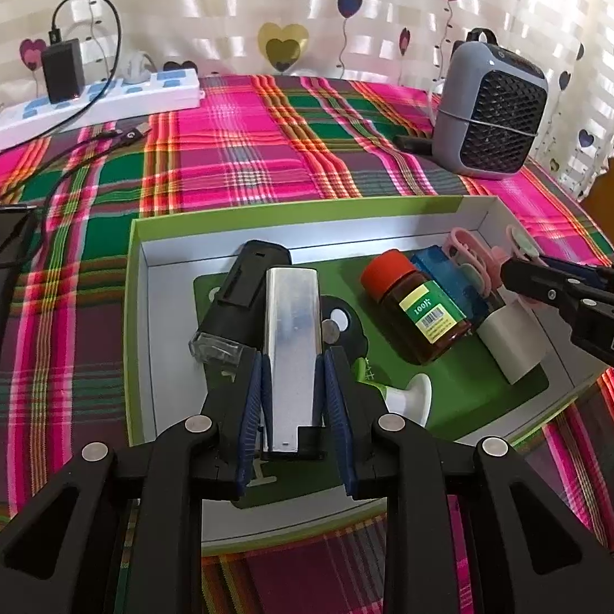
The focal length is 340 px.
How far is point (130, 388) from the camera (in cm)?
10.5
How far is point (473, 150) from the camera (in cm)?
26.1
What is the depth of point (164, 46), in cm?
34.5
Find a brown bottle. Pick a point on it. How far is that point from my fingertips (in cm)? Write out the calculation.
Where the fingertips would meet: pixel (288, 358), depth ≈ 13.1 cm
Brown bottle: pixel (427, 322), depth ≈ 14.2 cm
Ahead = object depth − fingertip depth = 14.2 − 13.1 = 1.1 cm
Right of the fingertips ≈ 6.2 cm
Down from the fingertips ≈ -1.1 cm
Distance = √(ahead² + right² + down²) = √(1.1² + 6.2² + (-1.1)²) = 6.4 cm
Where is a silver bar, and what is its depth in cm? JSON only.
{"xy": [291, 289], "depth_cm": 13.7}
